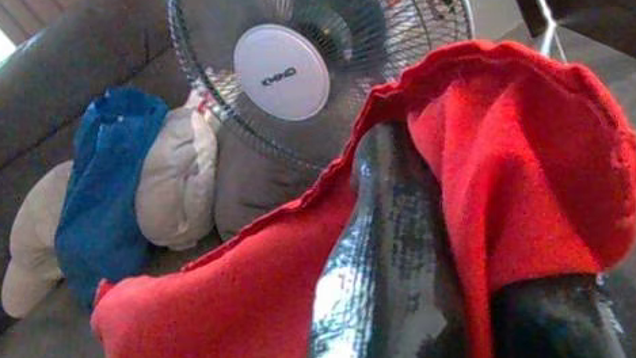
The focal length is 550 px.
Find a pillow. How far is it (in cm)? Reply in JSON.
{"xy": [174, 195], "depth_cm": 100.0}
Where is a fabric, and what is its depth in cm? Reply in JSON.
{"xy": [102, 243], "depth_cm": 98.6}
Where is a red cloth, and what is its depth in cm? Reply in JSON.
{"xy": [526, 144], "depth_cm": 6.4}
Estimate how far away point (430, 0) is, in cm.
51.2
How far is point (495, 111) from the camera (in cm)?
6.7
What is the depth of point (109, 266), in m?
0.991
